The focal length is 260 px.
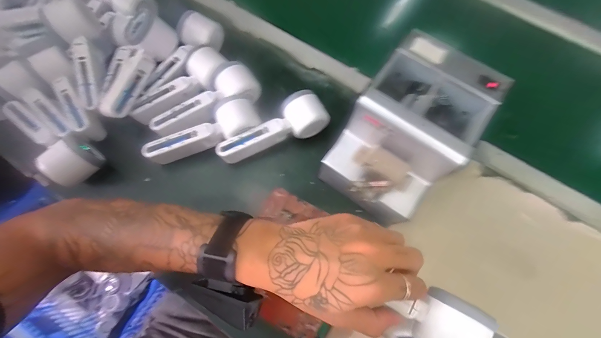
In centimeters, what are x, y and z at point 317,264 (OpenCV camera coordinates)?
(1.4, 7.8, 20.8)

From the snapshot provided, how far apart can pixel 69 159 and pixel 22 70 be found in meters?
0.145

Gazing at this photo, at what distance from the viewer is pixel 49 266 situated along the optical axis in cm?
22.6

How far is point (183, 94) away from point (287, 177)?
209 mm

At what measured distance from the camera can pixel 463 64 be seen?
277 millimetres

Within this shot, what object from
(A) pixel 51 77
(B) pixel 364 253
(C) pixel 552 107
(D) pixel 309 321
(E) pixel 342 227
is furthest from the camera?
(C) pixel 552 107

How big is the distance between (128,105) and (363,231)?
371mm

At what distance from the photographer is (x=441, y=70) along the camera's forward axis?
0.938 feet

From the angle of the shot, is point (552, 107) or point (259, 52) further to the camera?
point (552, 107)

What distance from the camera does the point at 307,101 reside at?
37.3cm

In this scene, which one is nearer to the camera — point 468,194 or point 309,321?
point 309,321

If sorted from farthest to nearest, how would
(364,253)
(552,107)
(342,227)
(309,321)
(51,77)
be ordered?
(552,107), (51,77), (309,321), (342,227), (364,253)

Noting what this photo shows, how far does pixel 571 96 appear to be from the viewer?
121.2 cm

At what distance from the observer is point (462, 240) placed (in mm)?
413

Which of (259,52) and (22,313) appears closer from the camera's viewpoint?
(22,313)

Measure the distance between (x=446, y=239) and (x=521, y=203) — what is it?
4.62 inches

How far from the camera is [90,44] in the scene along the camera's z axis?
0.385 meters

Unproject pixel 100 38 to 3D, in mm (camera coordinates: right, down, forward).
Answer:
(-311, -202, 396)

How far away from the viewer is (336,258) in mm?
205

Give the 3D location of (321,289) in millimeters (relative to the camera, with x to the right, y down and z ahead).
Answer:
(16, 96, 204)

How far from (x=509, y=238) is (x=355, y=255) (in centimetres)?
33.8

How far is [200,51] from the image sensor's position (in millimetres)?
393

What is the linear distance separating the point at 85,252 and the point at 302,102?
0.300m
